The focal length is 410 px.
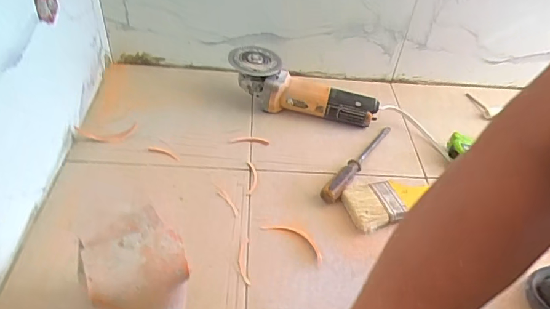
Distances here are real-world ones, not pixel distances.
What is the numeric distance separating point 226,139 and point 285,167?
112 mm

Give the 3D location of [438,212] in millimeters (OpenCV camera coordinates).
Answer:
(111, 40, 282)

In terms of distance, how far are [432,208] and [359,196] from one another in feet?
1.11

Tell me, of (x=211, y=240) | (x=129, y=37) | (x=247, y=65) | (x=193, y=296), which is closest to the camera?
(x=193, y=296)

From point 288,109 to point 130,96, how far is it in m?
0.29

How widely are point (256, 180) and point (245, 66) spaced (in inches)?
8.03

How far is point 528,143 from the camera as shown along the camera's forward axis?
238 millimetres

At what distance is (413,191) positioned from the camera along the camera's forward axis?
654mm

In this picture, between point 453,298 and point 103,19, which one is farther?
point 103,19

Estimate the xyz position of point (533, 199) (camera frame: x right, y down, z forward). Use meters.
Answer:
(0.157, 0.027, 0.251)

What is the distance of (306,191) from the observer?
65.7cm

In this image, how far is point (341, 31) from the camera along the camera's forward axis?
81.1 centimetres

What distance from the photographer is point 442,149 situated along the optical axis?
74.9cm

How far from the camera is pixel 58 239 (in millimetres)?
542

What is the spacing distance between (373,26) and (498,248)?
617mm

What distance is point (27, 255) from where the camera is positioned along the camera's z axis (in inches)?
20.49

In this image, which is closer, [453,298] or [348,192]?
[453,298]

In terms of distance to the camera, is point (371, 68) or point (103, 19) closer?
point (103, 19)

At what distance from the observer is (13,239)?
51.5 centimetres

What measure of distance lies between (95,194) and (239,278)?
24.6 cm

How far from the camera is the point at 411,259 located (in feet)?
0.97

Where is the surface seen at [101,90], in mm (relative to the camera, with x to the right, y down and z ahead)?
(-318, -116, 758)

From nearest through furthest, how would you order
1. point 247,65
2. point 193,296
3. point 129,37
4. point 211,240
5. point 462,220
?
point 462,220 → point 193,296 → point 211,240 → point 247,65 → point 129,37
